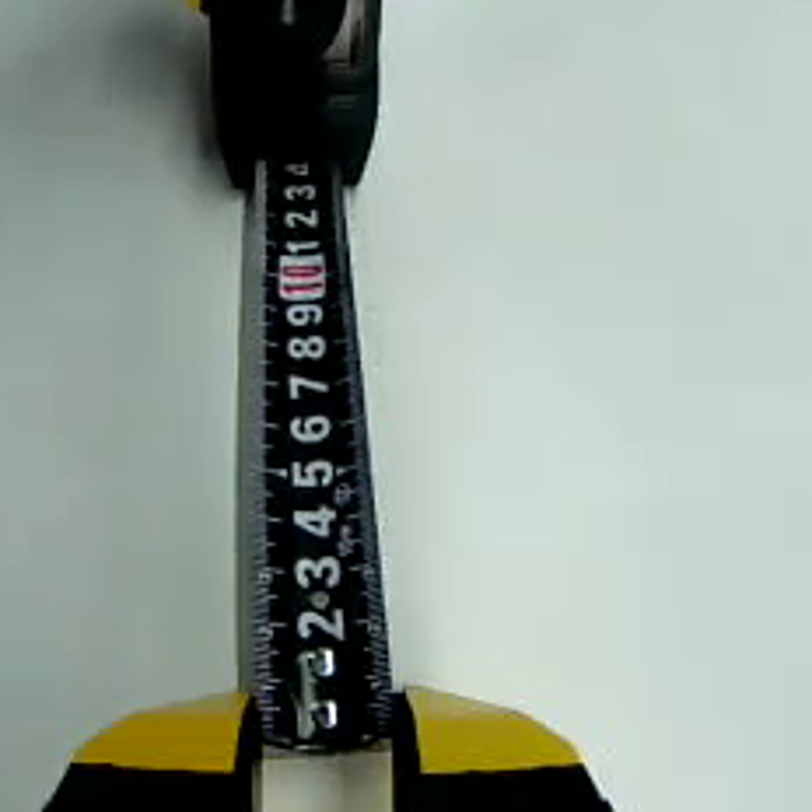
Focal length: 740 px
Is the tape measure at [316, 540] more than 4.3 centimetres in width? No.
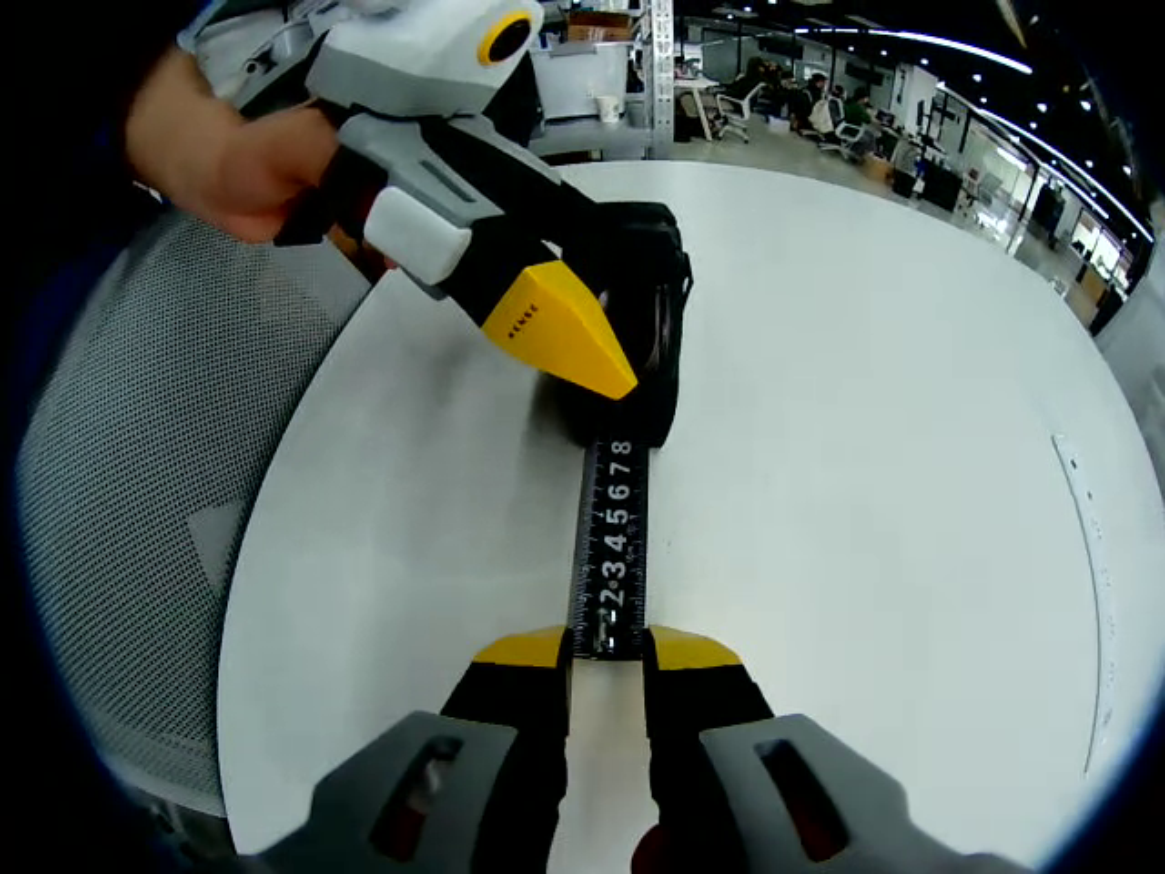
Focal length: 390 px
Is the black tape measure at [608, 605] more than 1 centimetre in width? Yes.
